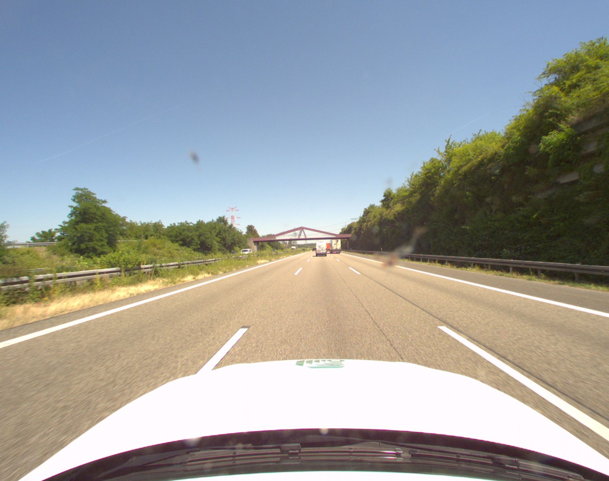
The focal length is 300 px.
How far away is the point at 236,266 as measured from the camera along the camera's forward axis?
78.6 feet

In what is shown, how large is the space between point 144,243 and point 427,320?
203 feet

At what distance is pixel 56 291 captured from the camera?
361 inches

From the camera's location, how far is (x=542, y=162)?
17.4 m

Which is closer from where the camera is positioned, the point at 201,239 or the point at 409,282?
the point at 409,282

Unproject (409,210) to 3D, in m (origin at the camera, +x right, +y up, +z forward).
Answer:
(15.47, 4.26, 43.84)

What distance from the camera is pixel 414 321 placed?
5947 mm

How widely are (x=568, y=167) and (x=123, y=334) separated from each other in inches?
805

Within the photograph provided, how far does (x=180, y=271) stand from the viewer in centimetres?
1611

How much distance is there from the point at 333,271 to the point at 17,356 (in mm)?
15539

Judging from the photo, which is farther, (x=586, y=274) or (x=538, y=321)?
(x=586, y=274)

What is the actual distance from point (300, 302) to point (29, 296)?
7.45 metres

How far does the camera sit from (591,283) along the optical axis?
440 inches

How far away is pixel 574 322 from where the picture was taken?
5.59m

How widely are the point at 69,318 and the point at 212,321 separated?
3.44 metres

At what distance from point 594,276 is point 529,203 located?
646cm

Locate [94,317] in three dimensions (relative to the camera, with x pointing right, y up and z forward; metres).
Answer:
(-4.79, -1.75, 7.06)

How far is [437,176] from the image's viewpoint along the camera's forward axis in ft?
119

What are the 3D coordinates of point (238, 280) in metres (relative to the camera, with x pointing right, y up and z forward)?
(-3.11, -1.91, 14.50)

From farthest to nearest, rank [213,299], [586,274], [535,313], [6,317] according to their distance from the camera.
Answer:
[586,274] → [213,299] → [6,317] → [535,313]

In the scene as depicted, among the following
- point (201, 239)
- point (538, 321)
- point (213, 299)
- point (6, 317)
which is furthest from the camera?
point (201, 239)

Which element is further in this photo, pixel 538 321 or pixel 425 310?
pixel 425 310

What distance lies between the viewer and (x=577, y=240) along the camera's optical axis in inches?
545
